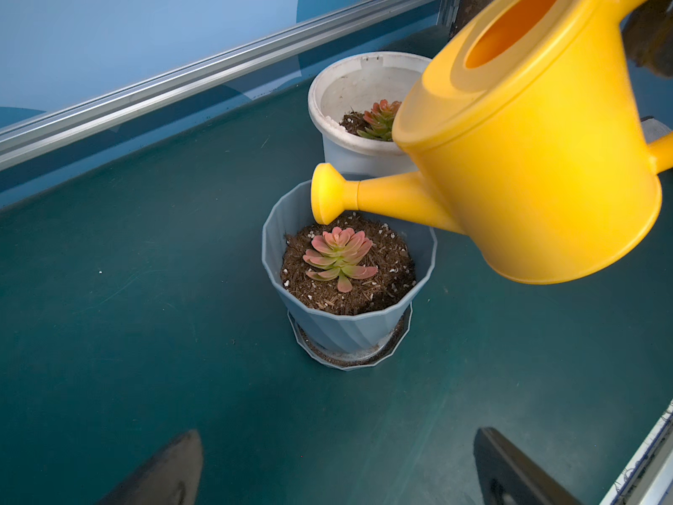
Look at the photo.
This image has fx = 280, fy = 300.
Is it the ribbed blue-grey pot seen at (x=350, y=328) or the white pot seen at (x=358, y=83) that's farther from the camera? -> The white pot is farther.
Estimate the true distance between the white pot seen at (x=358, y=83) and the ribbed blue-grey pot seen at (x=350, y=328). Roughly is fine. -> Around 28 centimetres.
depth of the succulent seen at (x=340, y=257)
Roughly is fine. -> Roughly 24 centimetres from the viewpoint.
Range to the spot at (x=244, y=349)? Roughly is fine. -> Close to 30 centimetres.
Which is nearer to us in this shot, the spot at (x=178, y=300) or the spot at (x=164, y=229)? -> The spot at (x=178, y=300), it seems.
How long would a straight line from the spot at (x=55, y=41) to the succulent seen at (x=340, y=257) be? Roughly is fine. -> About 46 centimetres apart.
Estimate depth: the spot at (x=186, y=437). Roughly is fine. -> About 9 centimetres.
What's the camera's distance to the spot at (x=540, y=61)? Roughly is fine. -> Somewhere near 10 centimetres.
